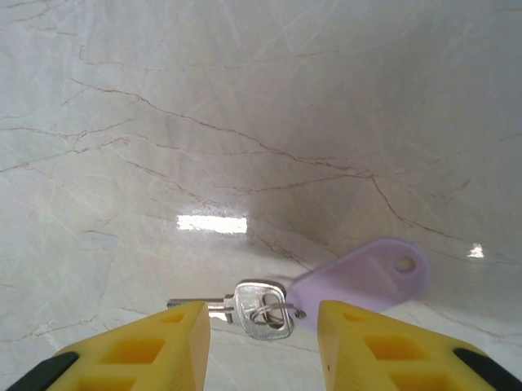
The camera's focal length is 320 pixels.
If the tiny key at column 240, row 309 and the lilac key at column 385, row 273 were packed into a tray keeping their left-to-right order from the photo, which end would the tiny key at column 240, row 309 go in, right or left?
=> Left
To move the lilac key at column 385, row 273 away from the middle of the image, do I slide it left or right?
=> Right
